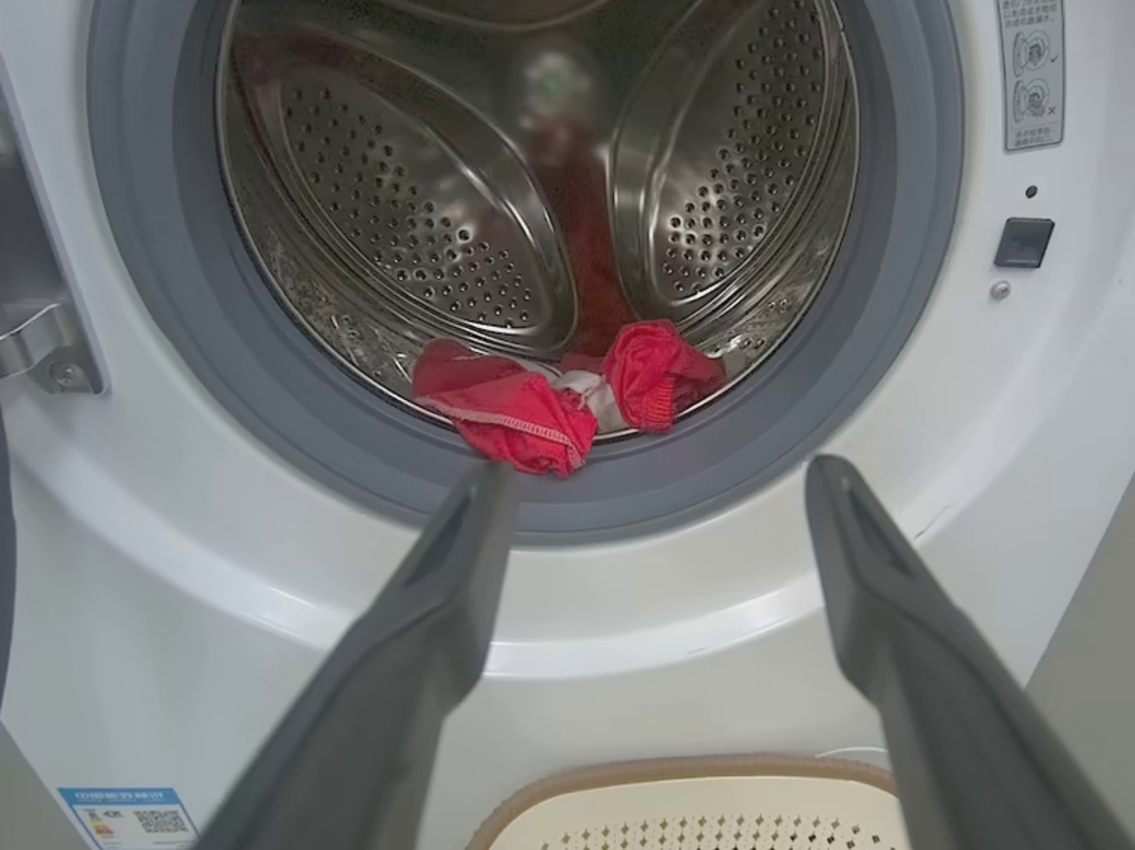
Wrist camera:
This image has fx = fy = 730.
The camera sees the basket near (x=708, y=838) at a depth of 0.49m.
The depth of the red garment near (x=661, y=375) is 0.42m.
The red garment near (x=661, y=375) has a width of 0.06m.
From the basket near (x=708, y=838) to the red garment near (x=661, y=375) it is 0.32m.
